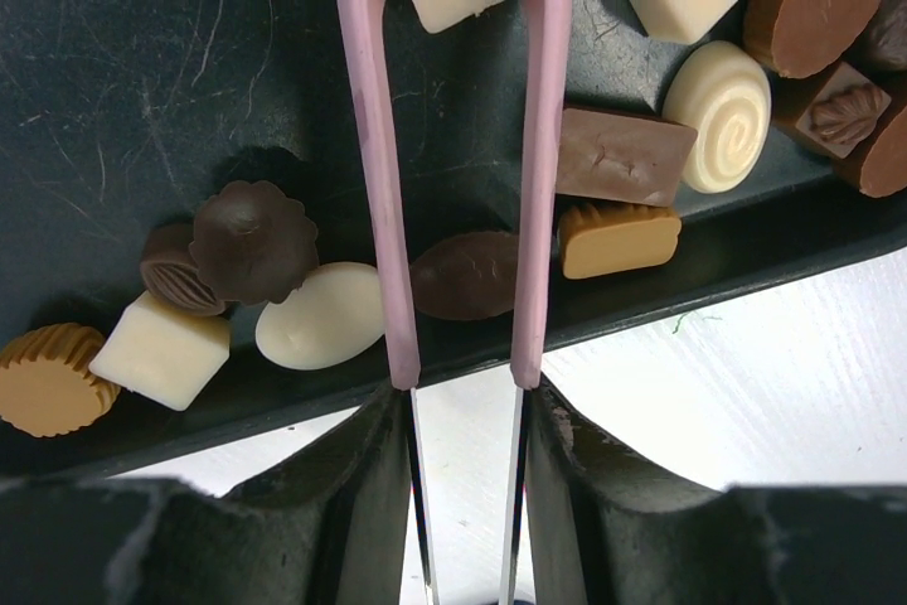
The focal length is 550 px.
To be in the horizontal centre of the wrist-camera image, the white square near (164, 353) would need to be nudged to the right.
From the camera's view, the tray near (119, 103) is located, with respect to the hand, on the left.
Vertical direction in the photo, the tray near (119, 103) to the white square: down.
